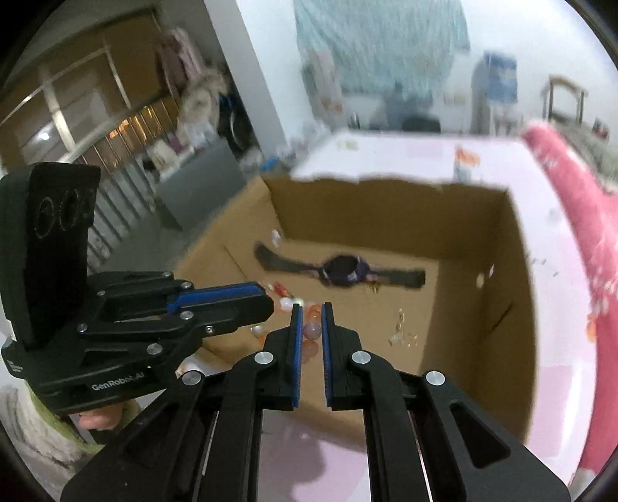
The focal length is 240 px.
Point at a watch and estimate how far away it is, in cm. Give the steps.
Location: (346, 270)
Edge pixels: (336, 286), (341, 255)
Span in the image = √((341 - 336)² + (286 - 255)²) = 31 px
Real span ≈ 3.7 cm
Depth = focal length × real span / span in the image = 240 × 3.7 / 31 = 28.6 cm
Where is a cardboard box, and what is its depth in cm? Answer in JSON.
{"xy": [468, 324], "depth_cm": 19.1}
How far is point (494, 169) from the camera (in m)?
0.334
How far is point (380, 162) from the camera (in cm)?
44.5
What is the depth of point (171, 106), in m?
1.708
